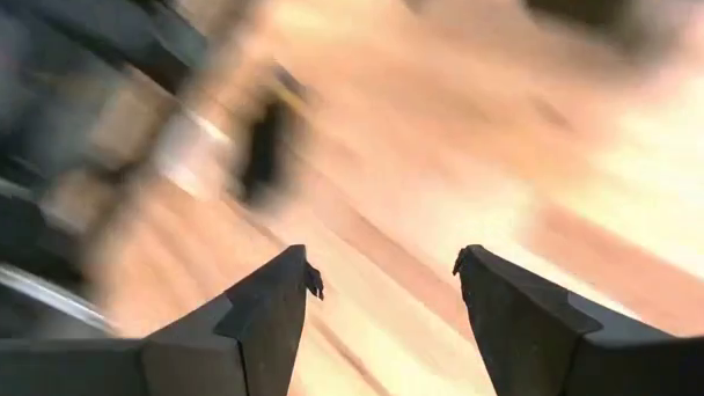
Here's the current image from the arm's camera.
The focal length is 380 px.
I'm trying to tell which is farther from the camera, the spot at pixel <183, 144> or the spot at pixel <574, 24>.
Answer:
the spot at pixel <183, 144>
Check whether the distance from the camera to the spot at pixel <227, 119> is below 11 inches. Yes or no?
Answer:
no
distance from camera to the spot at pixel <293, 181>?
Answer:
18.1 inches
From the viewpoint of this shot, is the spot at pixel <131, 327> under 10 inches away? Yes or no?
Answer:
no
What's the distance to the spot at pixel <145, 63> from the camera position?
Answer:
20.0 inches
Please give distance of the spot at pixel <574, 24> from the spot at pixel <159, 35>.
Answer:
20.7 inches
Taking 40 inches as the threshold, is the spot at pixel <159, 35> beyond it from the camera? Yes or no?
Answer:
no
